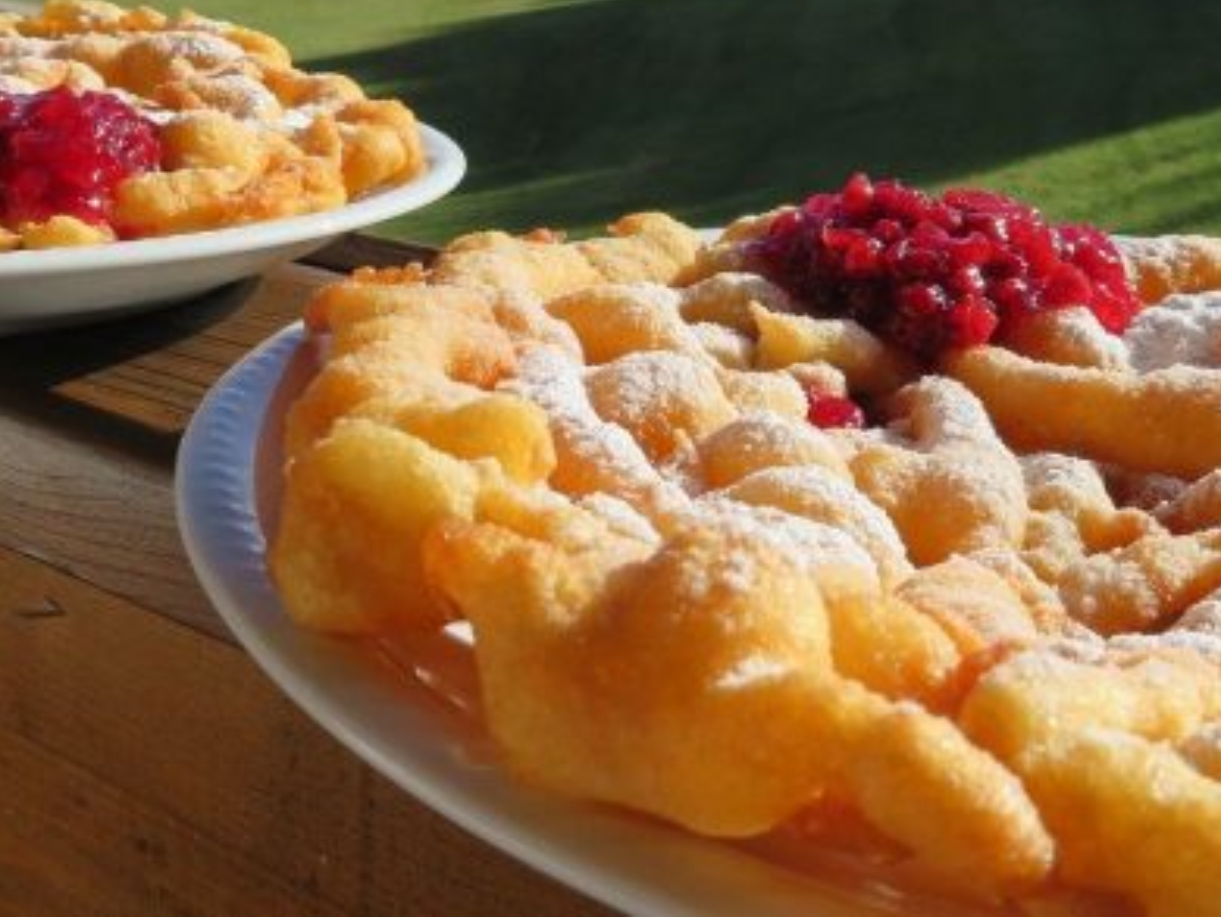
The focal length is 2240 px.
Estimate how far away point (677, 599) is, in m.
0.421
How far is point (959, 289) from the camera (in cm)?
43.5
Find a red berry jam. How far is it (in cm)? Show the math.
Pixel: (940, 264)
Opposite edges: (749, 248), (1128, 283)
Span in pixels = sqrt((1128 - 749)**2 + (283 - 248)**2) = 381 px
True span ~ 7.4 cm
Depth = focal length * true span / span in pixels = 2240 * 7.4 / 381 = 43.5 cm
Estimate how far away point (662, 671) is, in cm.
42.0
